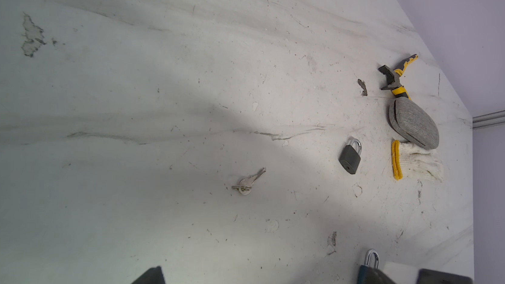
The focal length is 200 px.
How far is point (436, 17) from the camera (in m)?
0.493
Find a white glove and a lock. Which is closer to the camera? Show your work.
White glove: at (416, 163), depth ≈ 39.8 cm
Lock: at (350, 158), depth ≈ 29.9 cm
Depths: 29.9 < 39.8
Closer to the camera: lock
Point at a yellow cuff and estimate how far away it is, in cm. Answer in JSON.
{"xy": [398, 176], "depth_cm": 37.6}
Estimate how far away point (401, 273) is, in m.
0.130
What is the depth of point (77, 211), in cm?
14.6
